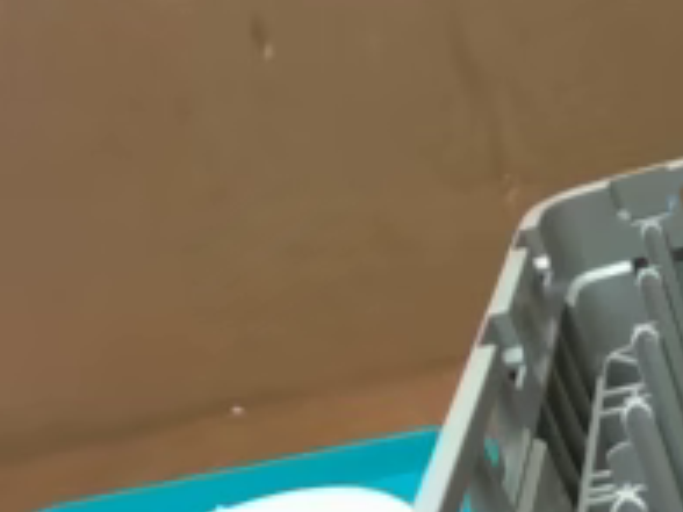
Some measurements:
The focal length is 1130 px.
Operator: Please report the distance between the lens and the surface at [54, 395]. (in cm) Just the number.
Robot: 77.4
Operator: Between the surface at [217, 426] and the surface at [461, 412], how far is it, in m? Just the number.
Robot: 0.384
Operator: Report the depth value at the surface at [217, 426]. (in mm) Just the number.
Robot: 726
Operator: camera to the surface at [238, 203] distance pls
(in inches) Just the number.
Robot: 26.5
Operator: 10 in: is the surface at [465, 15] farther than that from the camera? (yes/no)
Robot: Yes.
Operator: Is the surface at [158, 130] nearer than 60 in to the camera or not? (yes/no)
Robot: Yes.
